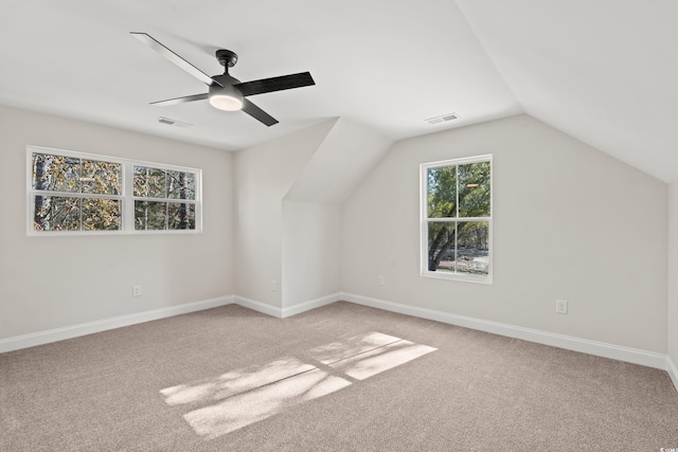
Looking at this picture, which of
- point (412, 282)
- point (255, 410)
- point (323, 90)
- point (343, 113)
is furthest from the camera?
point (412, 282)

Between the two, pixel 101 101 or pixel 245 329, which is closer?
pixel 101 101

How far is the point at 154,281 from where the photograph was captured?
425 centimetres

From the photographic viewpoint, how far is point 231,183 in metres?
5.15

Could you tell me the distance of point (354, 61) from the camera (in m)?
2.37

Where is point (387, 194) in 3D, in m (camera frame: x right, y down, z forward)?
(0.71, -0.47, 4.66)

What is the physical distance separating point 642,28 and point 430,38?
1.24m

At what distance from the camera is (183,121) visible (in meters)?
3.69

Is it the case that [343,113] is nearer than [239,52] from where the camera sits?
No

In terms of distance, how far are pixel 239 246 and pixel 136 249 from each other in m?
1.43

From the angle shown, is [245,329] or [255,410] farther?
[245,329]

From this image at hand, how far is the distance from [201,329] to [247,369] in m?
1.36

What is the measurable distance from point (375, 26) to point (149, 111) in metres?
2.66

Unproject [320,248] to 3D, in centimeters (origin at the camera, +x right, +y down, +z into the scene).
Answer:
(-29, 35, 494)

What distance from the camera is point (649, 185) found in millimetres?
2807

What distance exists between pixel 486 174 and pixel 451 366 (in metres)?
2.29

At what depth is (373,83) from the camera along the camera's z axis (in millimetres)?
2730

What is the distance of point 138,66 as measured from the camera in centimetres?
241

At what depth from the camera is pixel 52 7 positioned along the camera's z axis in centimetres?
178

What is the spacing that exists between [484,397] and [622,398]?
0.99m

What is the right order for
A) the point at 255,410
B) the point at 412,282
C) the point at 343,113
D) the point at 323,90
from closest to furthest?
the point at 255,410 < the point at 323,90 < the point at 343,113 < the point at 412,282

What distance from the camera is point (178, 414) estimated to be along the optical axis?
2.13 metres

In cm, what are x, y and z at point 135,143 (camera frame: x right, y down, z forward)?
(-264, -107, 407)
